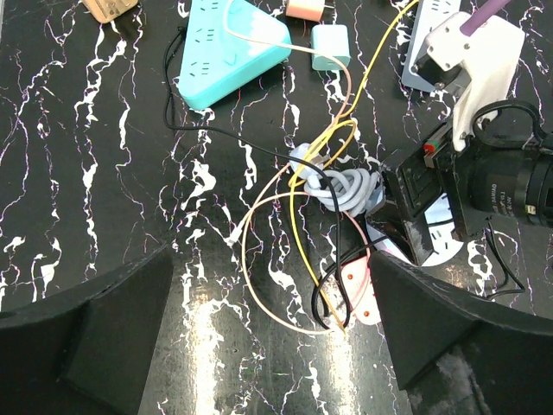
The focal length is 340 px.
Q1. If the image were wrongly displayed as its mirror image, which way would one look from the teal triangular power strip at column 219, row 60 to find the pale blue plug at column 329, row 38, left or right?
A1. left

Q2. To push the pale blue plug at column 329, row 38 away from the white power strip at column 427, row 19, should I put my hand on the right or left side of the pale blue plug at column 329, row 38, as seen from the camera?
A2. right

Q3. If this photo were placed immediately to the right of another photo, would the white power strip at column 427, row 19 be closer to the join than to this photo's outer edge?
A3. no

